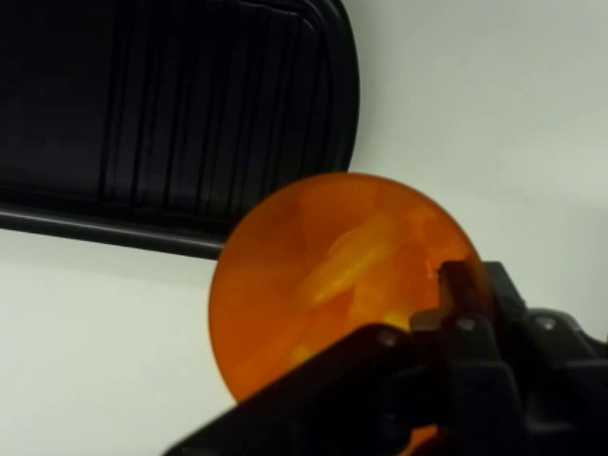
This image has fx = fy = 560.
Question: From this vantage point, how far off is the surface at column 327, row 386?
(1) 20.0 cm (2) 10.4 cm (3) 73.5 cm (4) 38.3 cm
Answer: 2

Question: What is the depth value of the surface at column 159, row 433?
(1) 55.3 cm (2) 35.7 cm (3) 132.7 cm (4) 85.7 cm
Answer: 2

Question: distance the surface at column 159, row 433 and the surface at column 59, row 34
(1) 13.5 cm (2) 23.7 cm (3) 7.7 cm
Answer: 2

